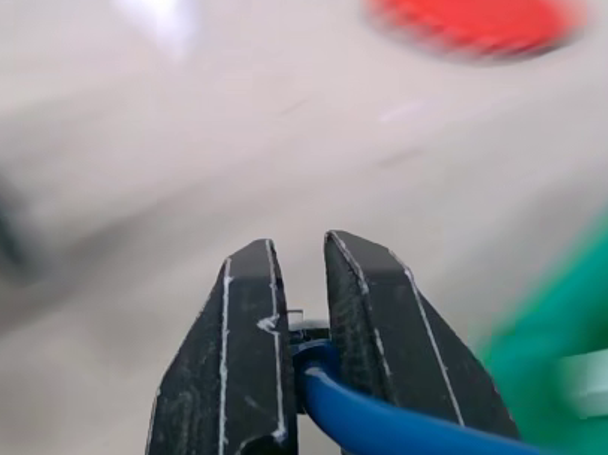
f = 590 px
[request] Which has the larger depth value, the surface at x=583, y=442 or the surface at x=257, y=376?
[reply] The surface at x=583, y=442.
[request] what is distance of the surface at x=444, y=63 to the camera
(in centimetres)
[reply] 46.0 centimetres.
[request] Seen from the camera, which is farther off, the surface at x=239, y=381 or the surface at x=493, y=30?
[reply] The surface at x=493, y=30.
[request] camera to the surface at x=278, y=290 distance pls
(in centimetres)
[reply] 7.8 centimetres.
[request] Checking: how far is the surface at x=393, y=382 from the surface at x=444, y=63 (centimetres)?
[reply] 43.2 centimetres.
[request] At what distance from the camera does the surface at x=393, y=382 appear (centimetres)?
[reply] 6.5 centimetres.
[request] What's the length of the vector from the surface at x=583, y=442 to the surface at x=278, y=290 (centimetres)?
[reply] 20.3 centimetres.
